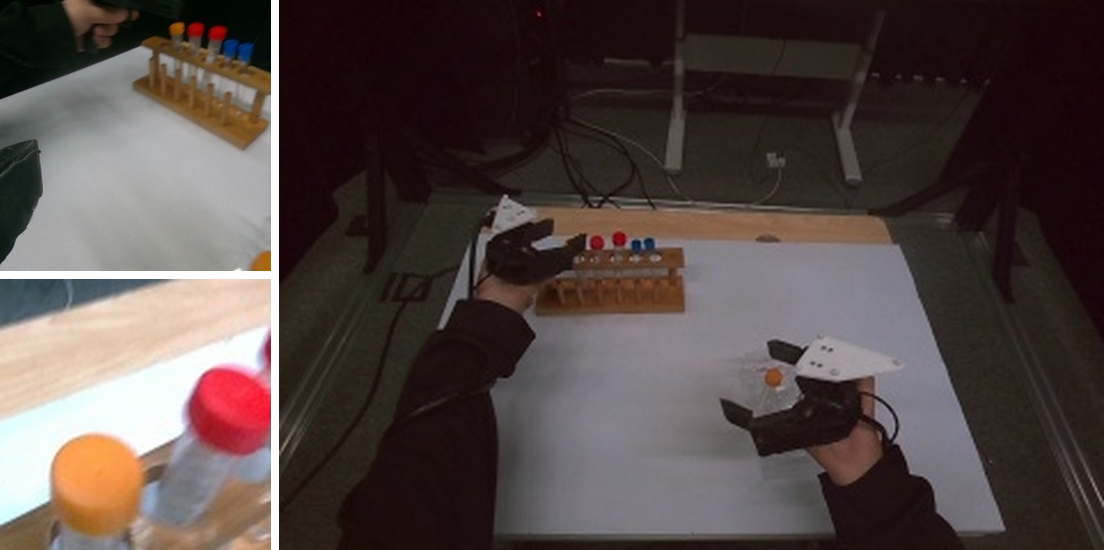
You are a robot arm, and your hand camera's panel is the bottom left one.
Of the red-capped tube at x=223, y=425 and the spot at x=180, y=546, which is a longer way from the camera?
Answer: spot at x=180, y=546
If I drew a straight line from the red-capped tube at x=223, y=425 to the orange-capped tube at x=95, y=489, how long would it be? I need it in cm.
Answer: 3
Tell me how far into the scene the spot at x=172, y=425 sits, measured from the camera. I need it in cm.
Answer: 30
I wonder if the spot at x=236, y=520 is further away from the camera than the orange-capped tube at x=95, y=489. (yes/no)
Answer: Yes.
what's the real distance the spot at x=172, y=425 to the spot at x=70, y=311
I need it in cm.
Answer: 14
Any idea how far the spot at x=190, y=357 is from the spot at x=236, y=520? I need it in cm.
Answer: 19
